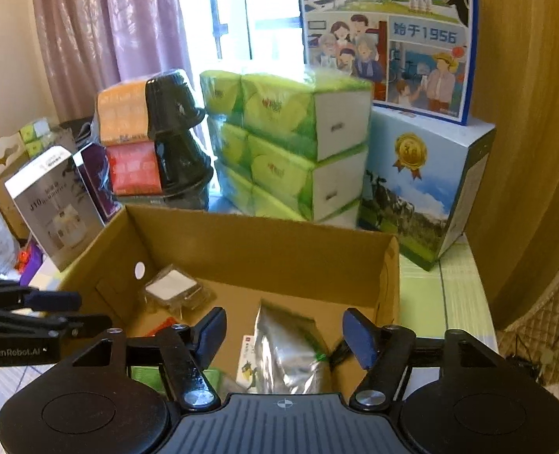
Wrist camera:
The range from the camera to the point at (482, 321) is 30.8 centimeters.
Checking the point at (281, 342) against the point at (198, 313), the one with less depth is the point at (281, 342).
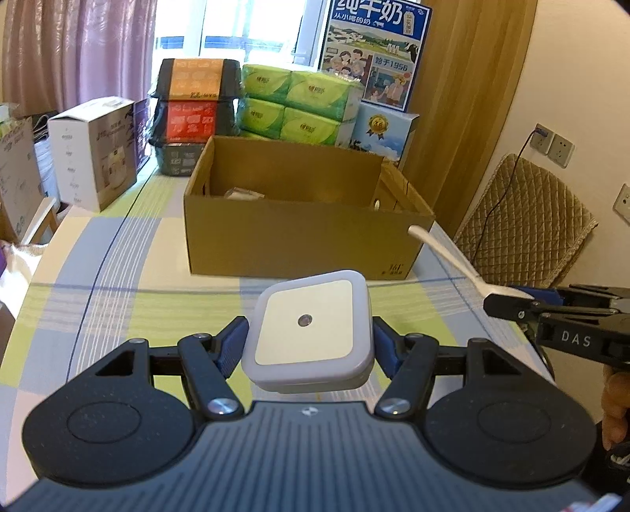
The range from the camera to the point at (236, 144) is 47.7 centimeters.
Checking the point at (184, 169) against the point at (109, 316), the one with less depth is the point at (109, 316).
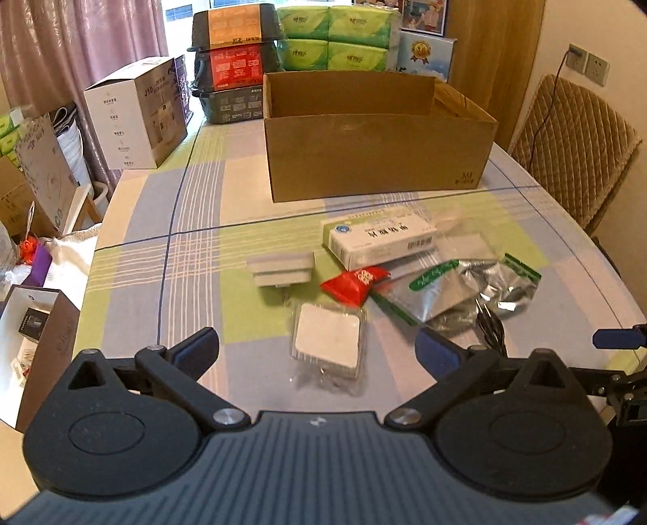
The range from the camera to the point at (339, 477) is 4.3 centimeters.
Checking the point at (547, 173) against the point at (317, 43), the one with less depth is the point at (317, 43).
